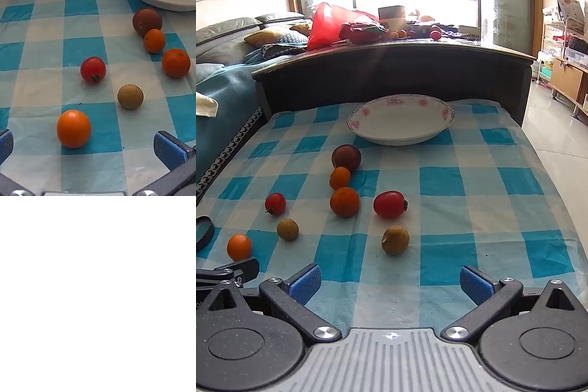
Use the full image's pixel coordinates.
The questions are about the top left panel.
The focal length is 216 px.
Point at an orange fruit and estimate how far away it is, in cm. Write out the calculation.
Location: (73, 128)
Edges: (74, 109), (74, 148)
Size in the image = 148 − 109 = 39 px
Physical size ≈ 3.4 cm
Distance from the camera = focal length × physical size / size in the image = 216 × 3.4 / 39 = 18.8 cm
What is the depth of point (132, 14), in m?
0.332
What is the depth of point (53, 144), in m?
0.194
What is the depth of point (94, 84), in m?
0.241
